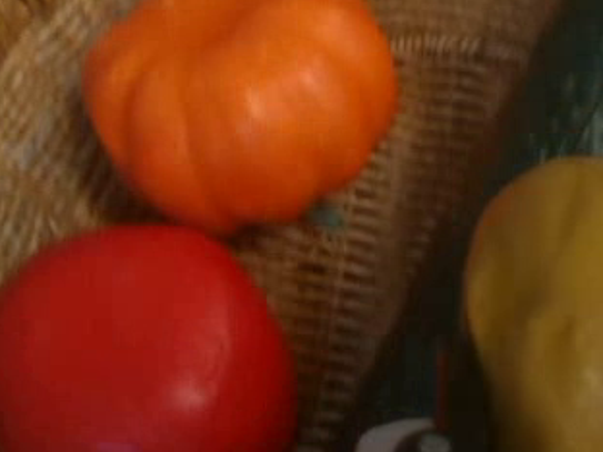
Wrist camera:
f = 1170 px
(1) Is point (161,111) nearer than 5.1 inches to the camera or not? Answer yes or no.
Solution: No.
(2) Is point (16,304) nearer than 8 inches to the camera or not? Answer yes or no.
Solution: No.
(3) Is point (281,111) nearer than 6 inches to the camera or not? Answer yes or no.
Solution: No.
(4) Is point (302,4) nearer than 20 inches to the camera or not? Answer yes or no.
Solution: Yes.
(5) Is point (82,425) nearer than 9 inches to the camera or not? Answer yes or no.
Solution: No.
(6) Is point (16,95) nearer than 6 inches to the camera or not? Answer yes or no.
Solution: No.
